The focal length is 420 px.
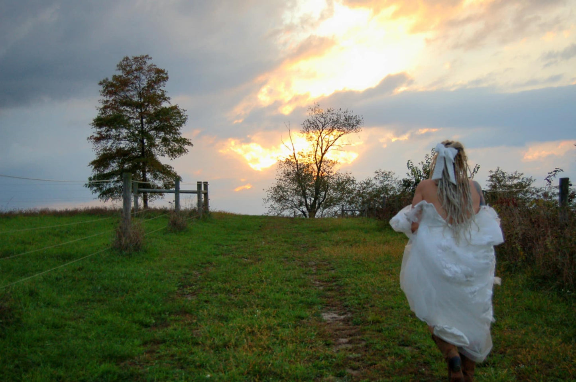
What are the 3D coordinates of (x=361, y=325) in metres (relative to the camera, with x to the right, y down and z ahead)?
(0.98, 1.79, 5.64)

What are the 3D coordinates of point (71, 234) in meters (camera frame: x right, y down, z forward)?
(-6.64, 1.34, 12.96)

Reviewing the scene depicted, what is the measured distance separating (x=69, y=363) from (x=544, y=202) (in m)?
8.44

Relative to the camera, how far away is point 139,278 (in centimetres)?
768

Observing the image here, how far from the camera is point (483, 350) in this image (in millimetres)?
3727

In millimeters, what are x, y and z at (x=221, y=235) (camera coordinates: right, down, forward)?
(-2361, 1590, 15016)

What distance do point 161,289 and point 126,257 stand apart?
2600mm

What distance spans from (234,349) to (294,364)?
776 mm

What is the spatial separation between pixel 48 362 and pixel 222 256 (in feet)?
21.2

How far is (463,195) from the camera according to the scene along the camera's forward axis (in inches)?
153

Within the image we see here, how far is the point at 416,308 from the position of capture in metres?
3.90

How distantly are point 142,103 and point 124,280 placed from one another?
73.7 ft

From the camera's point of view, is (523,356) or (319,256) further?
(319,256)

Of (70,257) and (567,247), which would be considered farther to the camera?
(70,257)

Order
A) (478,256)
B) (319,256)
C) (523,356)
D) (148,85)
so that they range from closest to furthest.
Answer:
(478,256), (523,356), (319,256), (148,85)

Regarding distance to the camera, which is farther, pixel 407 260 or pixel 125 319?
pixel 125 319

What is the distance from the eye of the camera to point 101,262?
8766mm

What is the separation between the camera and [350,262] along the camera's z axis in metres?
9.90

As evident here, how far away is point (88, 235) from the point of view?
12.8m

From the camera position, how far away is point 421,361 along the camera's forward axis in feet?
14.6

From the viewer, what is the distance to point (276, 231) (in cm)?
1758

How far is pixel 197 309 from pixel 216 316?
0.50 m

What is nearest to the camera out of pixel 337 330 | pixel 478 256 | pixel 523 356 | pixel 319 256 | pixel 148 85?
pixel 478 256
